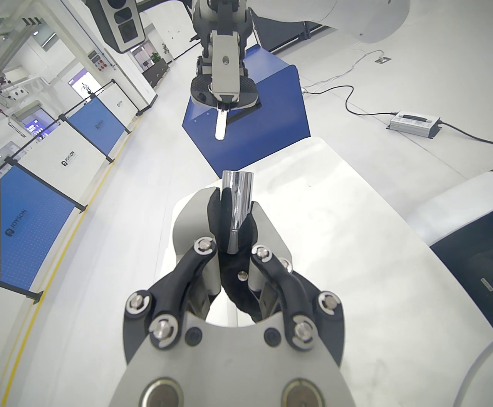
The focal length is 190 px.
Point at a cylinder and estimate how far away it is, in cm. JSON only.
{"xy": [237, 182], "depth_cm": 10.9}
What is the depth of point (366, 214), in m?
0.39
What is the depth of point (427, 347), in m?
0.23
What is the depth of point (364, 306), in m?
0.30
